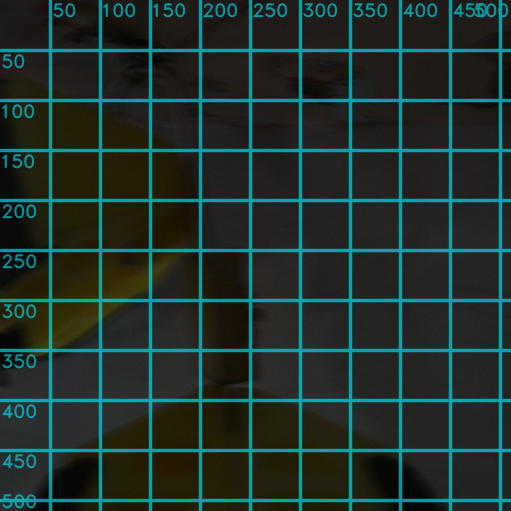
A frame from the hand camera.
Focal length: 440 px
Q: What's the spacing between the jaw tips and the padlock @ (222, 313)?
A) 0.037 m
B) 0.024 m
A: B) 0.024 m
